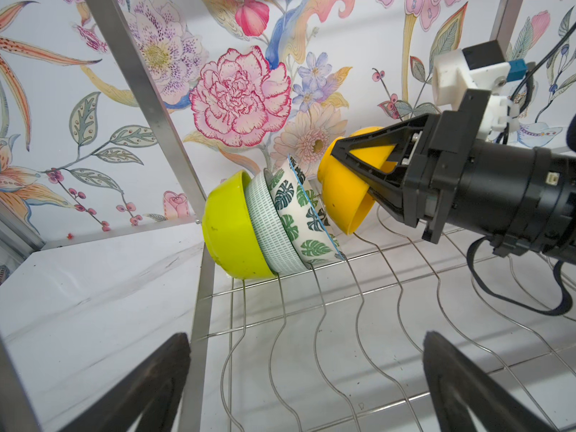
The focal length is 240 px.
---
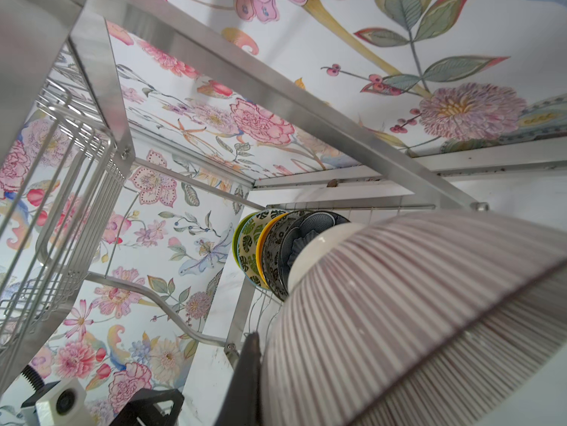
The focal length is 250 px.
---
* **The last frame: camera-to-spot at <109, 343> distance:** 78.4 cm.
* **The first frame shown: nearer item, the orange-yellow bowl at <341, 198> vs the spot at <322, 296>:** The orange-yellow bowl at <341, 198>.
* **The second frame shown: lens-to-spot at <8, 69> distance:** 8.8 cm.
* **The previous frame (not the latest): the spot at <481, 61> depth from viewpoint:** 17.1 cm.
